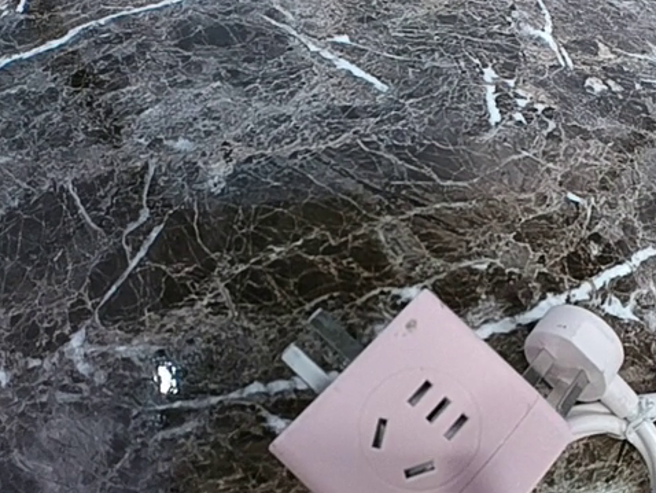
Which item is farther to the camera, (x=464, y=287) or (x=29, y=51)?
(x=29, y=51)

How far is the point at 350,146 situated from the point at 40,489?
20.0 cm

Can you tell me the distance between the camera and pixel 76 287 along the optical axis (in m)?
0.182

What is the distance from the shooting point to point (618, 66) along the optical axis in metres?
0.235

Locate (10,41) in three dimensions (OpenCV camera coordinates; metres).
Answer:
(-0.208, -0.138, 0.242)

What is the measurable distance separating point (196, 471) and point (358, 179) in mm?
135

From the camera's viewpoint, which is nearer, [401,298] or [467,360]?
[467,360]

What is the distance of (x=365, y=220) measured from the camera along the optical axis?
19.4 cm

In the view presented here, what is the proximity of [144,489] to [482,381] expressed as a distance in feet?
0.426

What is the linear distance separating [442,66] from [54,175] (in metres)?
0.201

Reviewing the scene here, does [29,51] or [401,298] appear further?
[29,51]

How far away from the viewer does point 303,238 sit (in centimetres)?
19.0

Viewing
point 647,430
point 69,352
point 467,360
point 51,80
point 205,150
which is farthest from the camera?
point 51,80

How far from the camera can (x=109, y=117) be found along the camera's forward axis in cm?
21.5

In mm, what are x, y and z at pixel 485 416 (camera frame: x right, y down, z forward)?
(40, 43, 109)

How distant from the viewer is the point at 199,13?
24.2 centimetres

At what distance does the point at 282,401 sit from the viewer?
16.7 cm

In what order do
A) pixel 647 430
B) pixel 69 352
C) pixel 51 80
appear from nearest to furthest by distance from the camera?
1. pixel 647 430
2. pixel 69 352
3. pixel 51 80

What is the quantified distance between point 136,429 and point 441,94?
0.202 metres

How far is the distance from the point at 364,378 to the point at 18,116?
0.772ft

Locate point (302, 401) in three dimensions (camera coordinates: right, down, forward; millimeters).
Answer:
(-10, 57, 167)

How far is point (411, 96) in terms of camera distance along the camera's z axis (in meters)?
0.218

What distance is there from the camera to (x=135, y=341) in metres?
0.174
